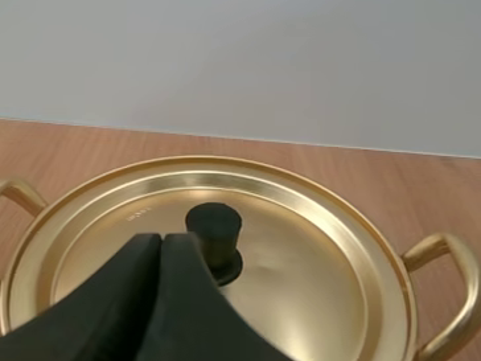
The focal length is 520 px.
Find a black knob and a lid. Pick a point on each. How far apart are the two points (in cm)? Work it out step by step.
Black knob: at (216, 224), depth ≈ 21.2 cm
Lid: at (321, 284), depth ≈ 22.2 cm
Offset in the image plane ≈ 5.4 cm
Depth offset = 22.2 - 21.2 = 1.0 cm
Straight-line distance = √(offset in the image plane² + depth offset²) = √(5.4² + 1.0²) = 5.5 cm
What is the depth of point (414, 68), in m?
0.409
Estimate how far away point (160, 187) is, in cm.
27.2
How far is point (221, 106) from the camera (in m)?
0.433
